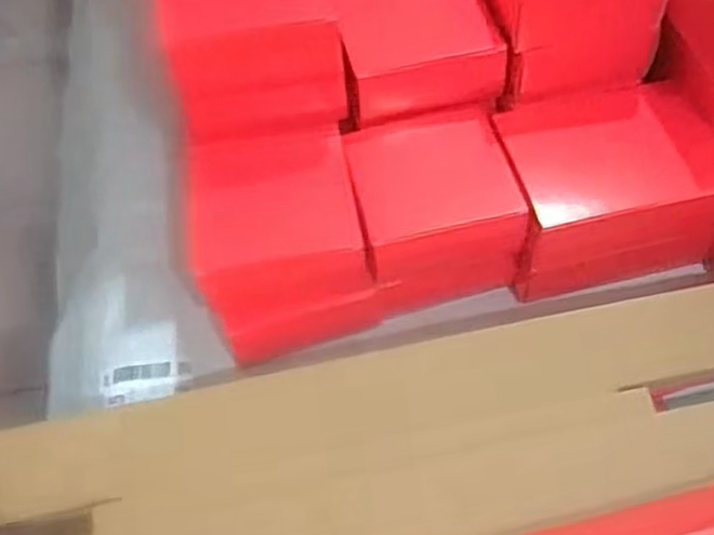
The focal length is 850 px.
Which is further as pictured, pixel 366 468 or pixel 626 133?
pixel 626 133

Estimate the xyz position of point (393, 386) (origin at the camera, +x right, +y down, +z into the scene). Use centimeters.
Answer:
(2.8, 9.1, 64.8)

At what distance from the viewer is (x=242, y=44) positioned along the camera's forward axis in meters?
0.63

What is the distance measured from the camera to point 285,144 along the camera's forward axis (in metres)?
0.70

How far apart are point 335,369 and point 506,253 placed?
0.551 feet

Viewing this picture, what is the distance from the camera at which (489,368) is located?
2.129 feet

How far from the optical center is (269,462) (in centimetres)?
62.1

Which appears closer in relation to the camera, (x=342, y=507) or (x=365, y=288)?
(x=342, y=507)

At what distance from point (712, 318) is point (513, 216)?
0.18m

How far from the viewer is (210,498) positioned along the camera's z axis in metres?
0.61

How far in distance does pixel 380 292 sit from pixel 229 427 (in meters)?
0.16

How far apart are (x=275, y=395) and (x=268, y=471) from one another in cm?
5.7

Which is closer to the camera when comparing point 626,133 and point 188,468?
point 188,468

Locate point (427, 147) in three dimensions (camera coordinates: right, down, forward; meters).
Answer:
(0.058, -0.098, 0.689)

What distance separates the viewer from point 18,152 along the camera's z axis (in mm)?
2003

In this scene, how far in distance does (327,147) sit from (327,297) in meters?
0.13

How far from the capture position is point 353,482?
0.61 metres

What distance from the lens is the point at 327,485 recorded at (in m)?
0.61

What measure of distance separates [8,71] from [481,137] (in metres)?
1.77

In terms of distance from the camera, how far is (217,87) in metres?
0.66

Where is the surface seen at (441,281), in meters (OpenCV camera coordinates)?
(0.070, 0.012, 0.696)
